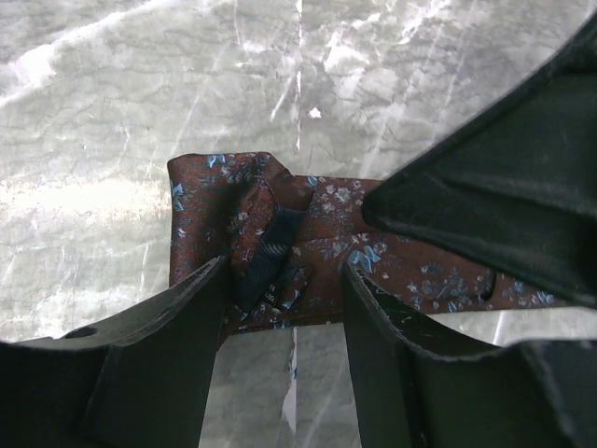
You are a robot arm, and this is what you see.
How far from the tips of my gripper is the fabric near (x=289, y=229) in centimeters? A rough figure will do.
2 cm
